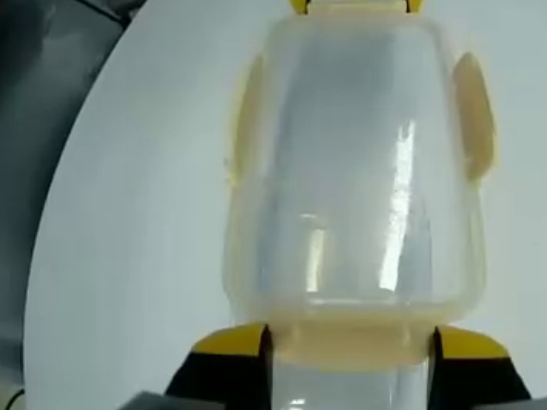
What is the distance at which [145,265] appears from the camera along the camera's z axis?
249 millimetres

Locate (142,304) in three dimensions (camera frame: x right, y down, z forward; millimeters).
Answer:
(-109, 80, 240)

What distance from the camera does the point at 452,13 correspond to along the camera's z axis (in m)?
0.303

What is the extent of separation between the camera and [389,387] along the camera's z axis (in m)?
0.201

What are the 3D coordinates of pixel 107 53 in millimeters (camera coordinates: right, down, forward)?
(-224, -180, 344)

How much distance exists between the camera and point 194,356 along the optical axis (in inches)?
3.55

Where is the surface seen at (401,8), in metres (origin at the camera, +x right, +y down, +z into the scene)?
(0.076, -0.124, 0.166)

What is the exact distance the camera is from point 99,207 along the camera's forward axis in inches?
10.62

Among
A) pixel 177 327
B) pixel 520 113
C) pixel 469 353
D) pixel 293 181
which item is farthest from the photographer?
pixel 520 113

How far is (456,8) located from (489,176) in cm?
24.1

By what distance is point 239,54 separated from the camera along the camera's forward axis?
1.000 ft

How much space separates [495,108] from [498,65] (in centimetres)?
6.9

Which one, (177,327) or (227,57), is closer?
(177,327)

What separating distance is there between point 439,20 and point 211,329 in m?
0.397

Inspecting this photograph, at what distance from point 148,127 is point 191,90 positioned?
2.16 inches

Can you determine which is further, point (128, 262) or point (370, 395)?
point (128, 262)

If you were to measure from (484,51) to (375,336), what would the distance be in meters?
0.344

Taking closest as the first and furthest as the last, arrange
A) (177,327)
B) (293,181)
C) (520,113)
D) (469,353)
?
1. (469,353)
2. (293,181)
3. (177,327)
4. (520,113)

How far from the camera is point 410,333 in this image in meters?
0.107

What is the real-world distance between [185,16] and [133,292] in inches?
12.06

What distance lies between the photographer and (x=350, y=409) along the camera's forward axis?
20.0cm

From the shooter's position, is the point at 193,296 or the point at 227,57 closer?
the point at 193,296

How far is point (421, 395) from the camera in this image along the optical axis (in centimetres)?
19.5
